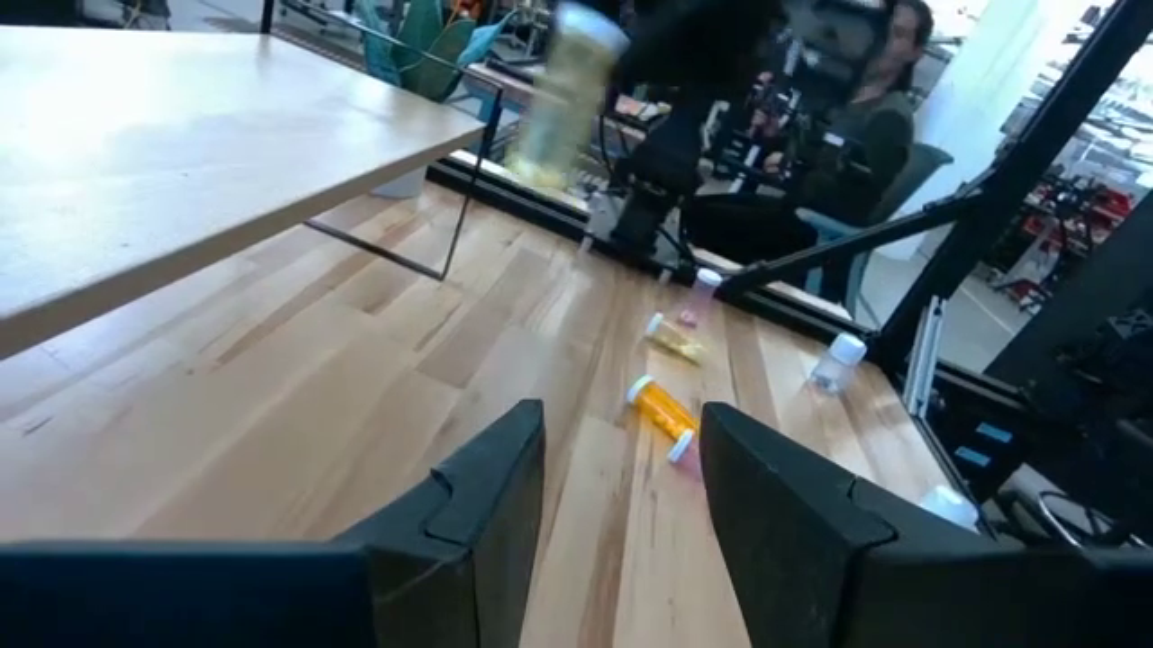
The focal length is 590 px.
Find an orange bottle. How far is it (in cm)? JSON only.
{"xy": [645, 396], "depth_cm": 46.8}
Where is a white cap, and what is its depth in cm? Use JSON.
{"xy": [847, 350], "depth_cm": 61.6}
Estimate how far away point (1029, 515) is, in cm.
218.4
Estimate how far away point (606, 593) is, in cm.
31.0
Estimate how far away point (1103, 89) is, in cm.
59.3
